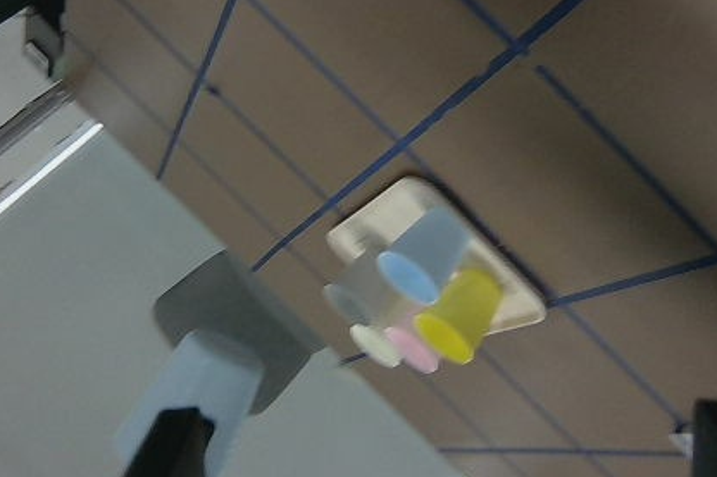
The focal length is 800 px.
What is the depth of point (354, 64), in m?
0.788
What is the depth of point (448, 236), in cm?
83.5
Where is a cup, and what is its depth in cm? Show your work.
Position in the image: (454, 324)
Edge pixels: (433, 348), (498, 284)
Size in the image = sqrt((498 - 433)^2 + (348 - 284)^2) = 91 px
Physical size ≈ 10.3 cm
Depth = focal length * physical size / size in the image = 800 * 10.3 / 91 = 90.5 cm
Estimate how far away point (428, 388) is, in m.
1.291
